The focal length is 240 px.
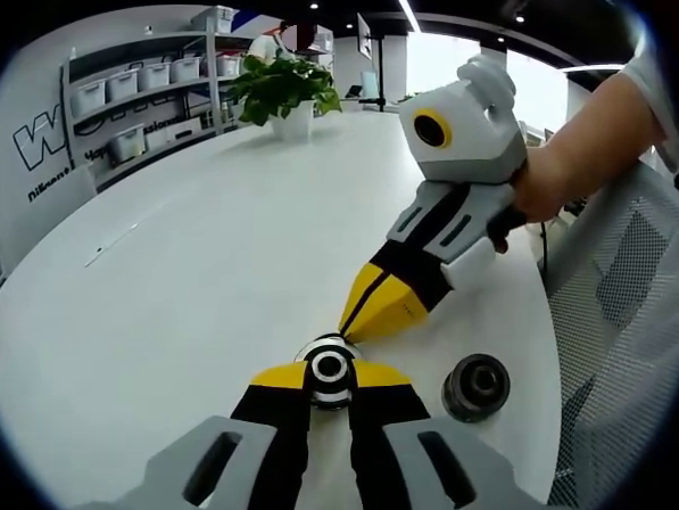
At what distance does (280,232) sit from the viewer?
26.7cm

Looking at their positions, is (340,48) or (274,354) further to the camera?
(340,48)

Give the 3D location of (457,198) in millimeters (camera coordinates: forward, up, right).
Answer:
(152, 39, 83)

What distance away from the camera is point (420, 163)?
0.536 feet

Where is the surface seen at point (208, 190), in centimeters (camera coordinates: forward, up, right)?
(39.0, 11.9, -24.3)

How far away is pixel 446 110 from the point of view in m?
0.109

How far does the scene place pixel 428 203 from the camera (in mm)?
163

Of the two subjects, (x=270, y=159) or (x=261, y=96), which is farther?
(x=261, y=96)

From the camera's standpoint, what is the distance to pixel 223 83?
2044 millimetres

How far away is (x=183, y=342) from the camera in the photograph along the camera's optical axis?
15.1 centimetres

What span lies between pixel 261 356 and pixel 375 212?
22.0 centimetres

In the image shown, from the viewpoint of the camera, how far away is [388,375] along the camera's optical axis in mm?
90

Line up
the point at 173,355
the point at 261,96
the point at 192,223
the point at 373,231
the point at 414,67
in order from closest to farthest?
the point at 173,355, the point at 373,231, the point at 192,223, the point at 261,96, the point at 414,67

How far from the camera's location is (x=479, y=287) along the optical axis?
19.3cm

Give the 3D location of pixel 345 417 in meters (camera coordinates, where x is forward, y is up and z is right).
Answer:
(0.116, -0.093, 0.003)

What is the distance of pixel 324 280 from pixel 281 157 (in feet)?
1.414

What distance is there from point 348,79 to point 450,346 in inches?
226.10

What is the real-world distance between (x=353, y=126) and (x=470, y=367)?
977 mm

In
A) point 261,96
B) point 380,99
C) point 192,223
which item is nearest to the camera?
point 192,223

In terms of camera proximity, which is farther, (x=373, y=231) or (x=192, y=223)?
(x=192, y=223)

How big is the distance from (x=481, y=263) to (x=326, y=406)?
11.3 centimetres

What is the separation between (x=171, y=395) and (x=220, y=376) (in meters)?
0.043

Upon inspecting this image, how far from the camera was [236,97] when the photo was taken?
0.556 meters
